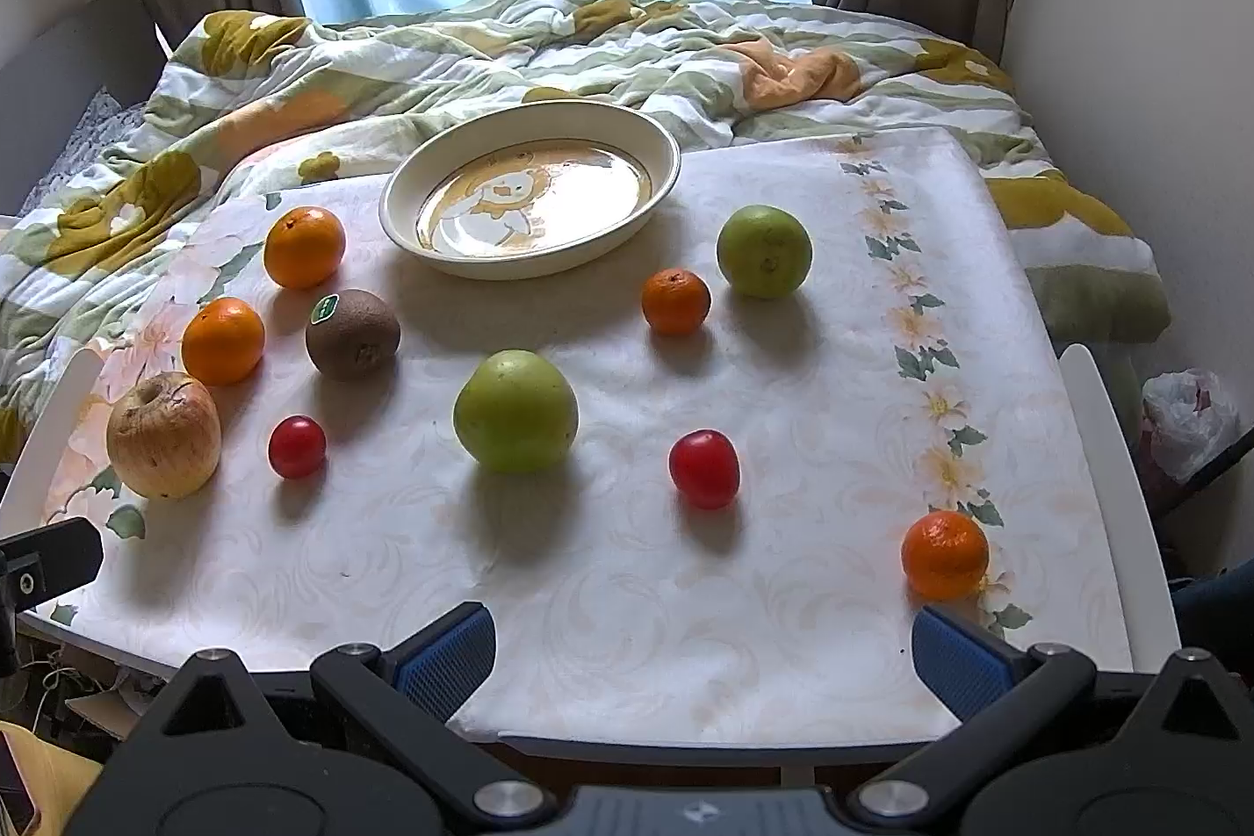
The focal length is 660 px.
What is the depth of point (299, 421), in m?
0.286
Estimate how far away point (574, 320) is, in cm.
35.2
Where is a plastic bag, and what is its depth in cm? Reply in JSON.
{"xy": [1194, 419], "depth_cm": 64.8}
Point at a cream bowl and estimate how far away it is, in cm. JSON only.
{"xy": [525, 189], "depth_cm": 41.7}
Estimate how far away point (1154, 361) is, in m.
0.778
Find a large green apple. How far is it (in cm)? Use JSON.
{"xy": [515, 411], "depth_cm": 26.8}
